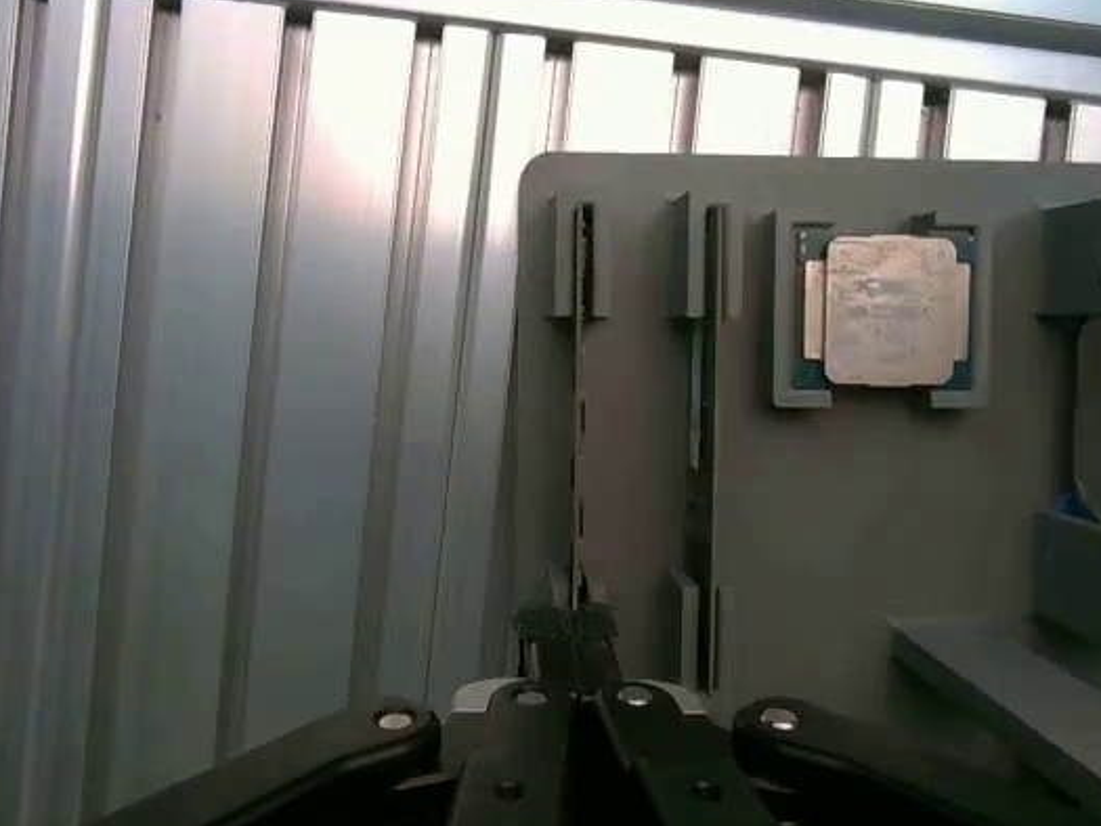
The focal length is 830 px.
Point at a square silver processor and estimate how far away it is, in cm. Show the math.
Position in the image: (898, 290)
Endpoints: (896, 235), (896, 386)
Apparent span = 386 − 235 = 151 px
Physical span ≈ 4.4 cm
Distance from the camera = focal length × physical span / apparent span = 830 × 4.4 / 151 = 24.2 cm
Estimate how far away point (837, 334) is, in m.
0.24
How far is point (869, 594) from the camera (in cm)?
25.5
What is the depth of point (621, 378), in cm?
25.0
